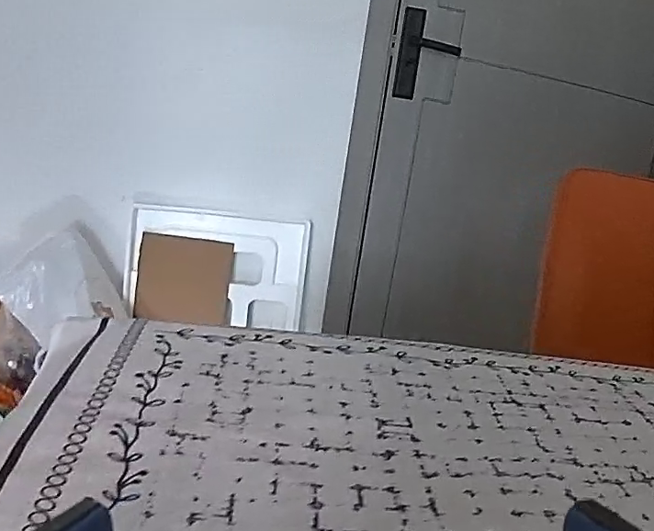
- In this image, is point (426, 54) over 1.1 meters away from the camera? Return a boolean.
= true
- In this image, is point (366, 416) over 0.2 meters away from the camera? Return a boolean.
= true
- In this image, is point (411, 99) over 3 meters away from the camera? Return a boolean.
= false
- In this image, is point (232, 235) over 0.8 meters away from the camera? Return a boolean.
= true
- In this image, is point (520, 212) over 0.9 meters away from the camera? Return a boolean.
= true
